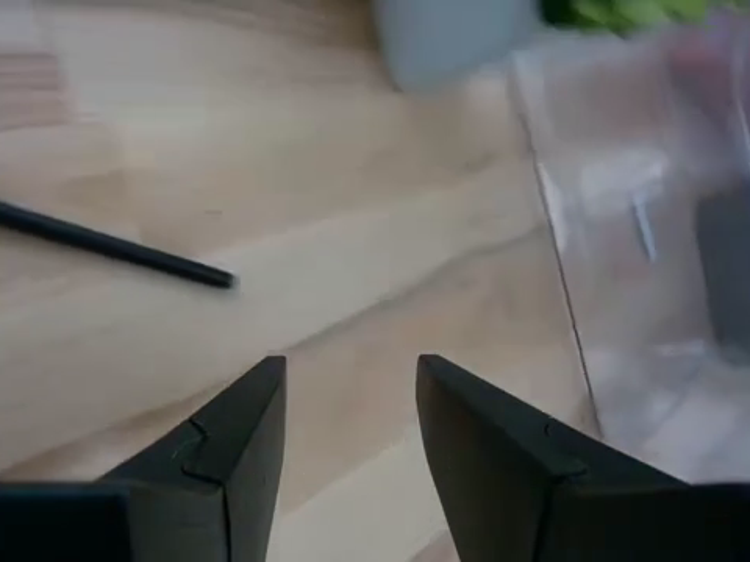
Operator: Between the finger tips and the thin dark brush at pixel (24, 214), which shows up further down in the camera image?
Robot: The finger tips.
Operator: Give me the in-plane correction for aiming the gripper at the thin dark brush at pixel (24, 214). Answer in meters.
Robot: Left by 0.081 m / up by 0.029 m.
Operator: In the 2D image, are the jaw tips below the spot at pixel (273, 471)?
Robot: No.
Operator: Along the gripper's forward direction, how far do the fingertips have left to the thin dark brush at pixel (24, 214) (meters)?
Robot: 0.027 m.
